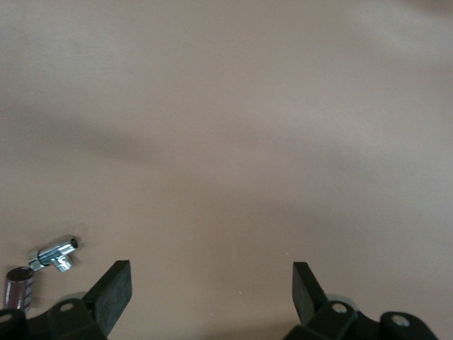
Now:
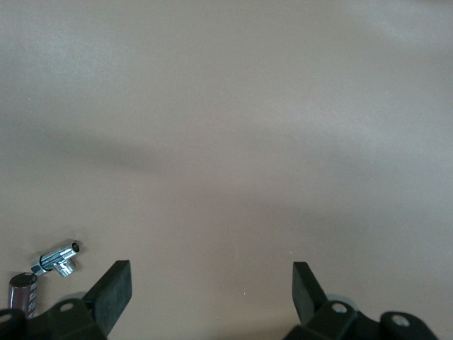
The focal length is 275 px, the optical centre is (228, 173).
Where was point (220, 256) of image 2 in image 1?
[218, 255]
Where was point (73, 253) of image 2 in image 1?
[72, 249]
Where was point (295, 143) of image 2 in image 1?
[296, 147]
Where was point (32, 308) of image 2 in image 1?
[28, 302]
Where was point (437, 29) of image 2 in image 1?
[439, 41]
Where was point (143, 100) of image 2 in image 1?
[148, 98]
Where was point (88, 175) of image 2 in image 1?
[90, 171]
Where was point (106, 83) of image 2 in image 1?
[111, 80]
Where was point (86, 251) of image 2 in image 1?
[85, 247]
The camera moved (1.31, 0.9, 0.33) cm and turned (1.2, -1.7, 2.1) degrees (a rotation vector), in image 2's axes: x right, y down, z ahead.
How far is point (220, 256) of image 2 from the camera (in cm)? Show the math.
Same point in image 1: (218, 255)
Lens distortion: small
Corrected for the turn = (218, 255) rotated by (-1.2, 1.7, -2.1) degrees = (229, 261)
Disparity in x = 229 - 220 = 9 px, too small to triangulate
Depth ≈ 39.8 cm
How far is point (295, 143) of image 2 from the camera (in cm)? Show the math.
Same point in image 1: (296, 147)
Lens distortion: small
Corrected for the turn = (296, 147) rotated by (-1.2, 1.7, -2.1) degrees = (304, 150)
Disparity in x = 304 - 295 = 9 px, too small to triangulate
Depth ≈ 36.7 cm
